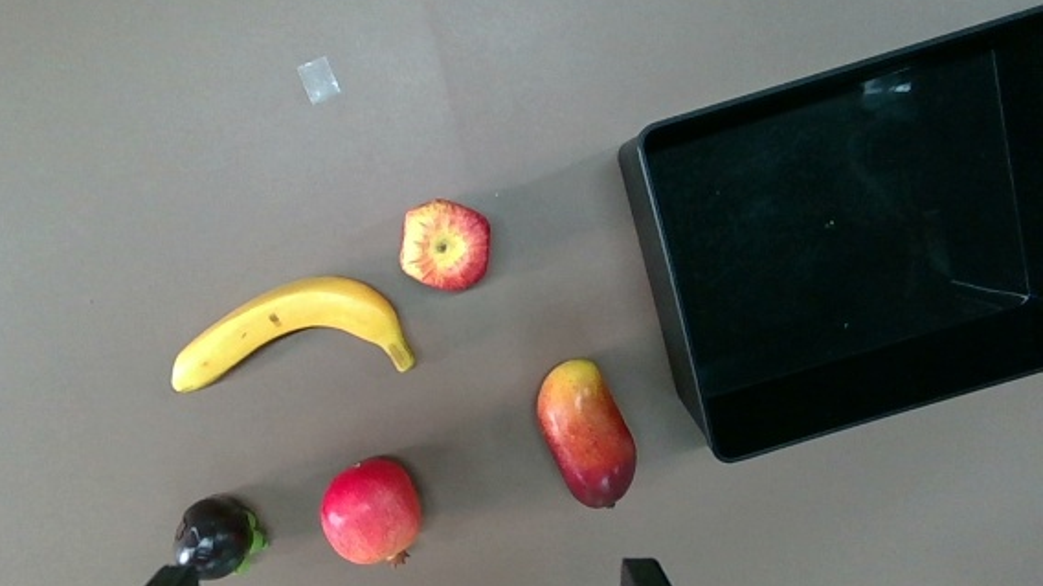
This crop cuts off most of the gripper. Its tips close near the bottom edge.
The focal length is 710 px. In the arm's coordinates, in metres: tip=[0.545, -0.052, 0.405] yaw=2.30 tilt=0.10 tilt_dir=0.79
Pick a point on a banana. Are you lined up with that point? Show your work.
Banana: pixel (331, 300)
Going straight down, the gripper lands at: (444, 286)
Offset right in the image ≈ -0.084 m
Offset up in the image ≈ -0.003 m
Image right, in the arm's axes = (cos(yaw), sin(yaw)) = (cos(2.30), sin(2.30)) = (-0.666, 0.746)
Image up, in the arm's axes = (-sin(yaw), cos(yaw)) = (-0.746, -0.666)
Move = offset right × image right + offset up × image up = -0.084 × (-0.666, 0.746) + (-0.003) × (-0.746, -0.666) = (0.058, -0.061) m
Goal = tip + move = (0.545, -0.052) + (0.058, -0.061) = (0.603, -0.113) m
Length of the move = √(0.058² + (-0.061)²) = 0.084 m
Lined up (within 0.02 m)? 0.084 ≥ 0.02, so no
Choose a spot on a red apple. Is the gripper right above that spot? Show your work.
Red apple: pixel (445, 234)
Going straight down, the gripper lands at: (444, 286)
Offset right in the image ≈ 0.003 m
Offset up in the image ≈ 0.047 m
Image right, in the arm's axes = (cos(yaw), sin(yaw)) = (cos(2.30), sin(2.30)) = (-0.666, 0.746)
Image up, in the arm's axes = (-sin(yaw), cos(yaw)) = (-0.746, -0.666)
Move = offset right × image right + offset up × image up = 0.003 × (-0.666, 0.746) + 0.047 × (-0.746, -0.666) = (-0.037, -0.029) m
Goal = tip + move = (0.545, -0.052) + (-0.037, -0.029) = (0.508, -0.081) m
Length of the move = √((-0.037)² + (-0.029)²) = 0.047 m
Lined up (within 0.02 m)? 0.047 ≥ 0.02, so no
